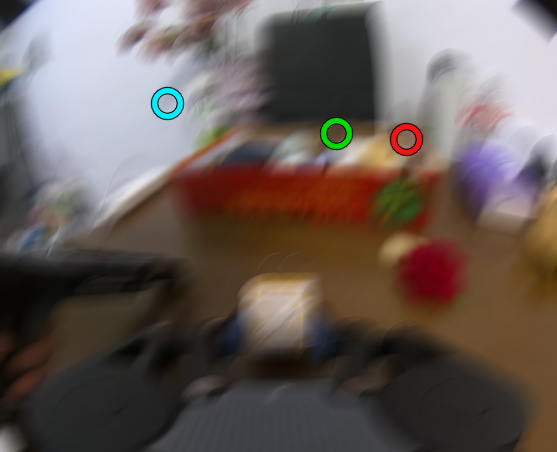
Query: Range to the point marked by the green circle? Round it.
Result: Depth: 0.42 m.
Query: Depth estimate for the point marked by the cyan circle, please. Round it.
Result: Roughly 0.73 m from the viewpoint.
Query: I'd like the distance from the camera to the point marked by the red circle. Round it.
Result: That's 0.37 m.
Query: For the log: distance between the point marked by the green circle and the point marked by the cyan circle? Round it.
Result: Around 0.65 m.
